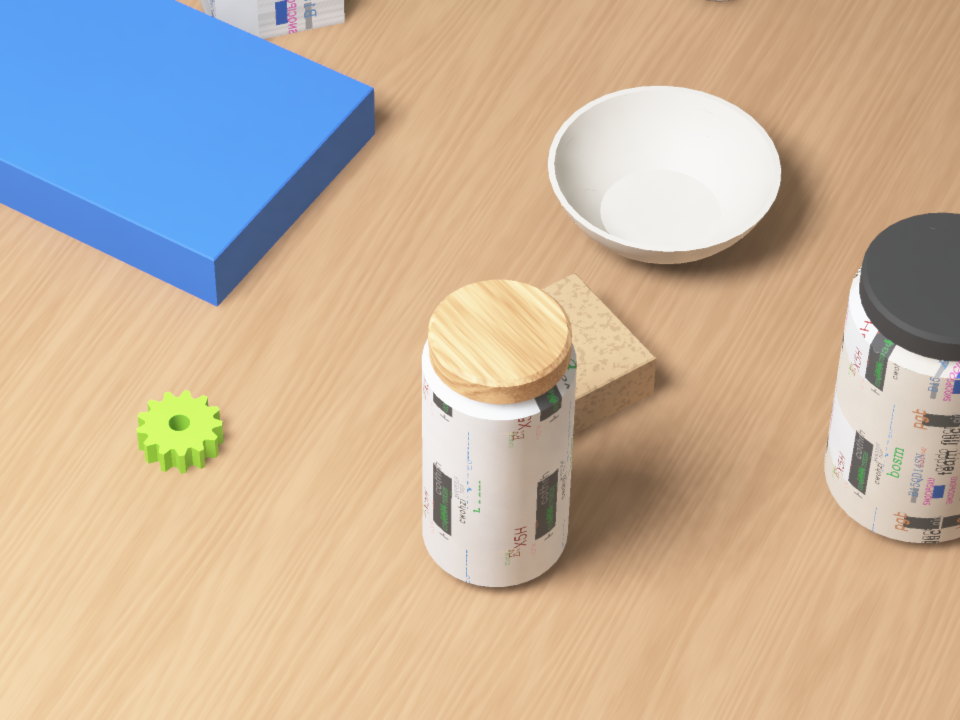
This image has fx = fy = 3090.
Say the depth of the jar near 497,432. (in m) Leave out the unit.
1.28
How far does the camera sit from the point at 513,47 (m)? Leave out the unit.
1.60
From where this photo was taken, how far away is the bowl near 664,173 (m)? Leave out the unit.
1.54
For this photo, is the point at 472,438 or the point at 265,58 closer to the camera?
point at 472,438
